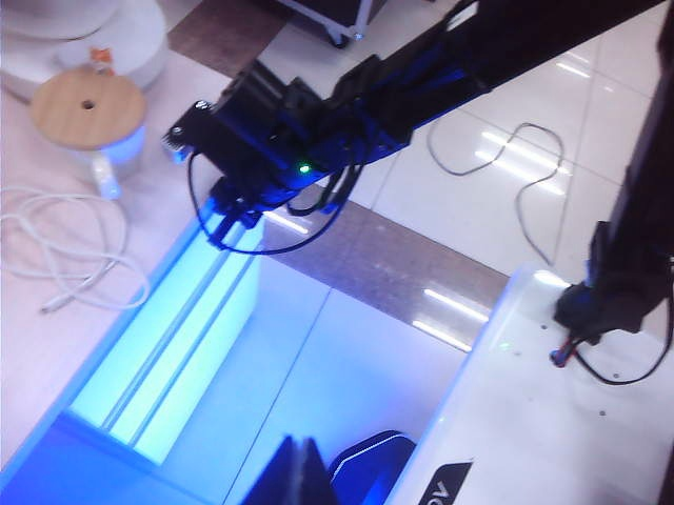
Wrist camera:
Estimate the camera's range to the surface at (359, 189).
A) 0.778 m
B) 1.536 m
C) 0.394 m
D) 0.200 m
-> B
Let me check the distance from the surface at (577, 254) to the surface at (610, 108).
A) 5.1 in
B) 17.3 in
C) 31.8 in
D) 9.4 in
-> C
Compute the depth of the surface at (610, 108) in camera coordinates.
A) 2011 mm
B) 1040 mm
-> A
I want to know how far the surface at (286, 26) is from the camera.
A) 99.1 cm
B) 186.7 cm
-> B
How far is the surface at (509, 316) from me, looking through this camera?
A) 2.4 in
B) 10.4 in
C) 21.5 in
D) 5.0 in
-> C
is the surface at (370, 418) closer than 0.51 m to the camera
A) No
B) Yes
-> A
